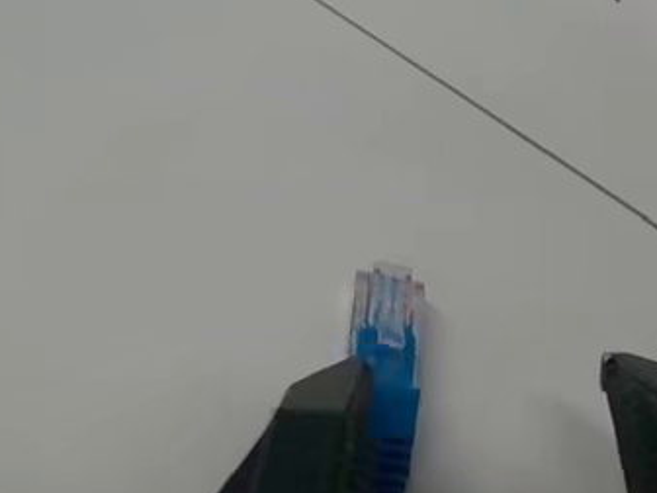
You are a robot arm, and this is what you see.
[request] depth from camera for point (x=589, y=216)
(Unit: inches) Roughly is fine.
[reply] 6
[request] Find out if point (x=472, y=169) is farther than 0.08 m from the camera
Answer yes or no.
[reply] yes
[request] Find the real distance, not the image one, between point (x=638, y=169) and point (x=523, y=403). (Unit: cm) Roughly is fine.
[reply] 7
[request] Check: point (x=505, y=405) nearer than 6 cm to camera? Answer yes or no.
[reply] no
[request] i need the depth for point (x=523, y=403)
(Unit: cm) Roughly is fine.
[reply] 12
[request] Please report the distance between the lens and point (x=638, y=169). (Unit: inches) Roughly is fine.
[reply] 7
